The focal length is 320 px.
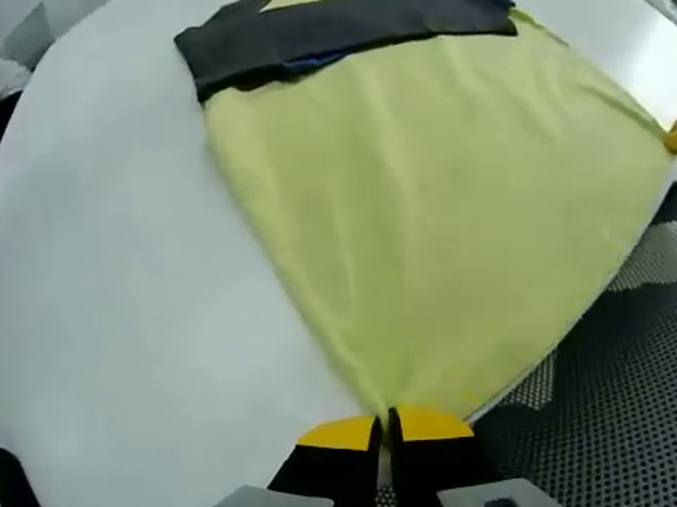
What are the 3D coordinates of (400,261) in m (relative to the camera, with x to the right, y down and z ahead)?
(0.028, 0.004, 0.143)

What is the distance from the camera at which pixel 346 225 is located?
6.00 inches

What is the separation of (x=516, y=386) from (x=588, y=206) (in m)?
0.12

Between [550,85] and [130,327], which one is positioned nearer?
[130,327]

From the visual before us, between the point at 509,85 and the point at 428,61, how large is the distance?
0.06 metres

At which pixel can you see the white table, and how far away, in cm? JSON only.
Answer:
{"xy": [114, 285], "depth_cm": 15.2}

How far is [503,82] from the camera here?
0.19 m

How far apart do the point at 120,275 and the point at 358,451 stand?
16.1 centimetres

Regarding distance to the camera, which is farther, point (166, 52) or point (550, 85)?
point (166, 52)

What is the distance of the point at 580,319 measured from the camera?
12.3 centimetres

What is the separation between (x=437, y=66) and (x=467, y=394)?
0.21 m

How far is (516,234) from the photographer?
0.14 meters

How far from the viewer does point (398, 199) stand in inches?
6.10

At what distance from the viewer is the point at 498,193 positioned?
15.4 centimetres

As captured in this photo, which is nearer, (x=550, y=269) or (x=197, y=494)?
(x=197, y=494)

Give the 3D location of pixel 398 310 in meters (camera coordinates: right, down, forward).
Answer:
(0.026, 0.025, 0.136)

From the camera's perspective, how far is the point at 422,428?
0.08 metres

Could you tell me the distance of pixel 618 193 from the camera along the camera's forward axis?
5.91 inches
